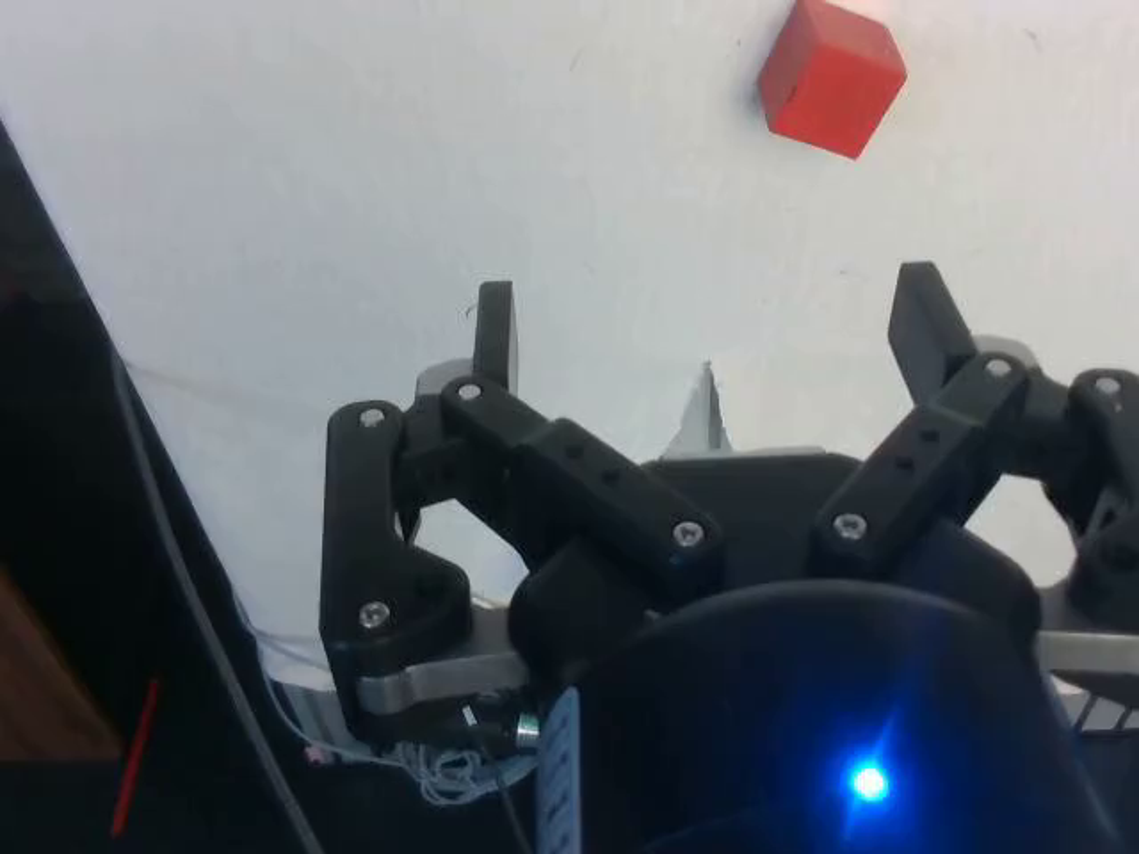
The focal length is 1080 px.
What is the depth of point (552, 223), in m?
0.622
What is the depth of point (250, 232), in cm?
62.5
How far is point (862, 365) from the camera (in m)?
0.705
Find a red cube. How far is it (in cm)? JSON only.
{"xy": [832, 75], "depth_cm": 50.6}
